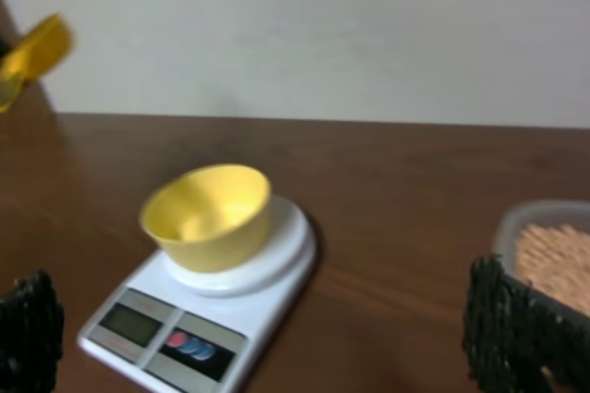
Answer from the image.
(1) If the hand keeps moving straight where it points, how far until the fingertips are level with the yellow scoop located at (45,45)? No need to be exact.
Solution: 24 centimeters
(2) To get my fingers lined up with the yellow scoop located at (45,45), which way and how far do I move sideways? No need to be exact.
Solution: left: 16 centimeters
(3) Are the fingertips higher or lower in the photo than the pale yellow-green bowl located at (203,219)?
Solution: lower
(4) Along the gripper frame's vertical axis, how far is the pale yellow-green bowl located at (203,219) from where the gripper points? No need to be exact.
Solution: down: 15 centimeters
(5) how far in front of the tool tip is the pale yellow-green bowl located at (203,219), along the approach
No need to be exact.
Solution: 28 centimeters
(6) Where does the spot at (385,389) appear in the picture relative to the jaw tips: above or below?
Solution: below
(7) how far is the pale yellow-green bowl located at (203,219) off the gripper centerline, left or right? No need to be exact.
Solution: left: 5 centimeters
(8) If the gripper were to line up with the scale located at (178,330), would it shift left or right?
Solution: left
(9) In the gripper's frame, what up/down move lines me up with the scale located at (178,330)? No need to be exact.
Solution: down: 18 centimeters
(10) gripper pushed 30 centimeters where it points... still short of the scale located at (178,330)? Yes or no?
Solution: no
